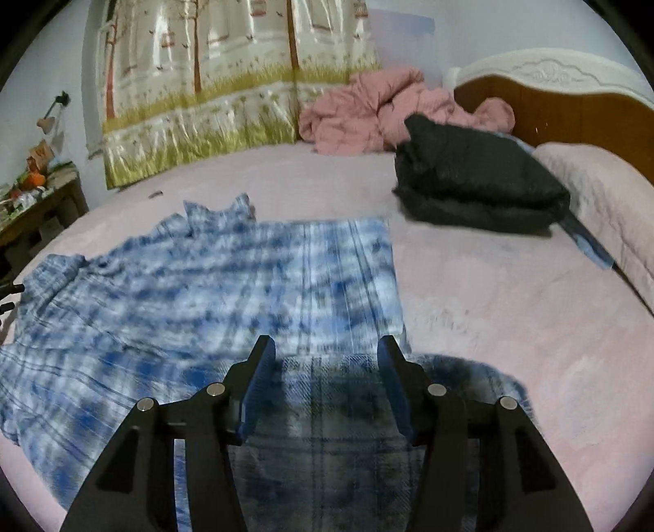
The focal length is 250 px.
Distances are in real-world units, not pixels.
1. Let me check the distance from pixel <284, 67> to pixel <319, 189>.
~833 millimetres.
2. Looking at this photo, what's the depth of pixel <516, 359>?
~144 millimetres.
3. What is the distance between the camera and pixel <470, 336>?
~171 millimetres.
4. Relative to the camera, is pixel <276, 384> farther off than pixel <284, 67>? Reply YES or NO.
NO.
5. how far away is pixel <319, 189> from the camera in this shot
~489 millimetres.
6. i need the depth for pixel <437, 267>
~250 millimetres.
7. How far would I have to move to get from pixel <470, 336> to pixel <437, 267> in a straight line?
~97 millimetres.
